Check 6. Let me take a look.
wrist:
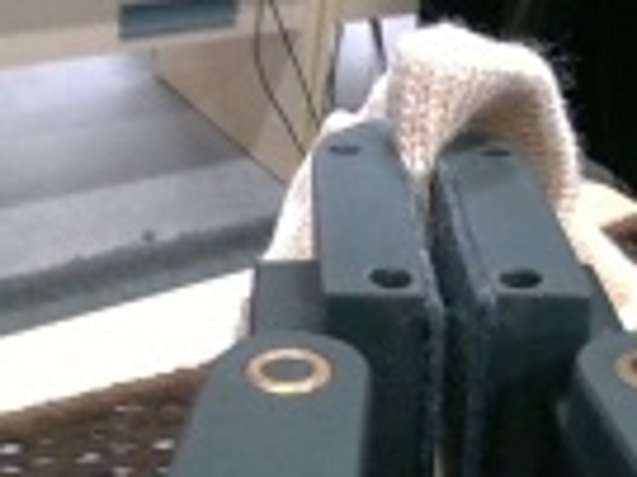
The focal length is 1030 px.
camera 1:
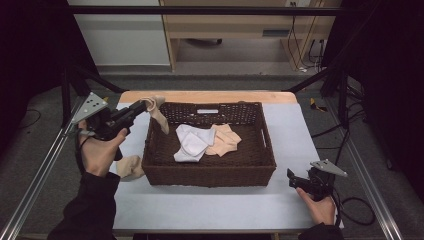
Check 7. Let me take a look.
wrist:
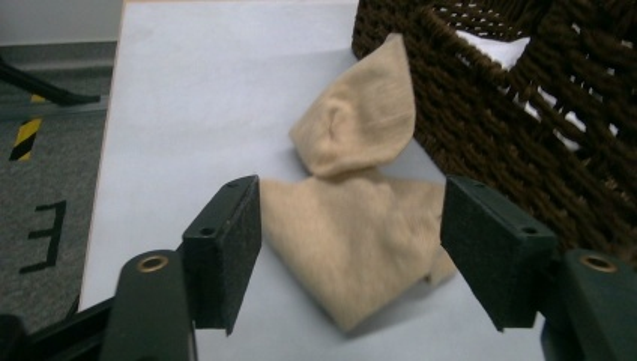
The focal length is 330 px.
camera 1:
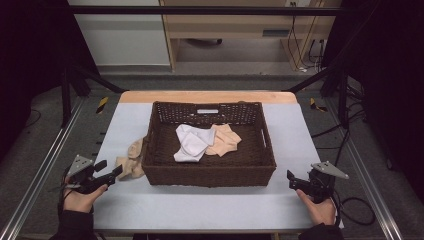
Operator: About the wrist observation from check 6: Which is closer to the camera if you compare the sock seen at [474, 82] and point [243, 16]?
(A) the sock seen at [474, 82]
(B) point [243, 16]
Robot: (A) the sock seen at [474, 82]
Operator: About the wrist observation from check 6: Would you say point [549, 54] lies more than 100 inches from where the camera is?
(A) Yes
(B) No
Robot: (B) No
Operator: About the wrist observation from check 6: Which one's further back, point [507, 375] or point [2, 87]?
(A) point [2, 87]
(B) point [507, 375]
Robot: (A) point [2, 87]
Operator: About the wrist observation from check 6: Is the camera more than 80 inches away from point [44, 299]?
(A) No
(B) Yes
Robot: (A) No
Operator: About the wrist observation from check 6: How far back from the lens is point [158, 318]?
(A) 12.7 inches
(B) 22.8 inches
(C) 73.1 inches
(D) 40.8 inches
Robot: (B) 22.8 inches
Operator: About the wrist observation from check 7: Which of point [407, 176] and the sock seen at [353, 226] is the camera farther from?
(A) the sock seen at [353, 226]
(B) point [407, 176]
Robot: (B) point [407, 176]
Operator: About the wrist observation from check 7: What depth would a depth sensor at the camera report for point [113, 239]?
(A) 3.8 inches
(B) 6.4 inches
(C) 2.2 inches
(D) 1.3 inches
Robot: (B) 6.4 inches
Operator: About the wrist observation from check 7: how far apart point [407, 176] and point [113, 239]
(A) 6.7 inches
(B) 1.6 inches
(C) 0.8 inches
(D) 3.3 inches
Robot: (A) 6.7 inches
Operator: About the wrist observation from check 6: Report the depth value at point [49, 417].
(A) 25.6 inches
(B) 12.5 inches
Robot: (B) 12.5 inches
